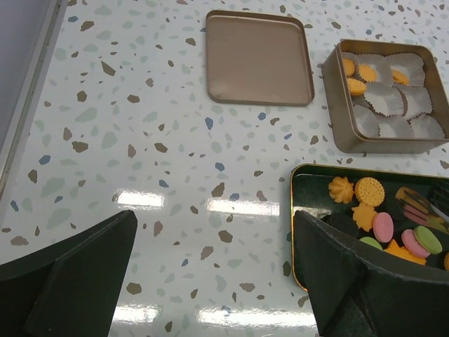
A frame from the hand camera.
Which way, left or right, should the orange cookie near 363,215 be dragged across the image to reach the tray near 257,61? Left
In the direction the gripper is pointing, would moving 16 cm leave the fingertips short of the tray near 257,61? Yes
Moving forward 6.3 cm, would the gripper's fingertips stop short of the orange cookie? Yes
